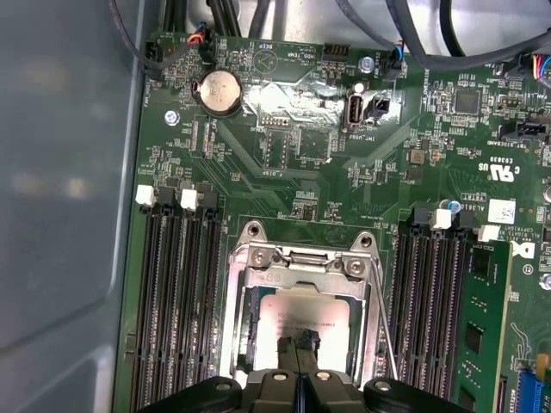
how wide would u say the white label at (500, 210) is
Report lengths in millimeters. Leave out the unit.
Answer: 13
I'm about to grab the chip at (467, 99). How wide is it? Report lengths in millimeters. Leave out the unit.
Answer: 12
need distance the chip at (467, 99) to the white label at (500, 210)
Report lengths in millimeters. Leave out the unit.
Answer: 59
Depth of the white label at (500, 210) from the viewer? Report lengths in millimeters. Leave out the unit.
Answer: 171
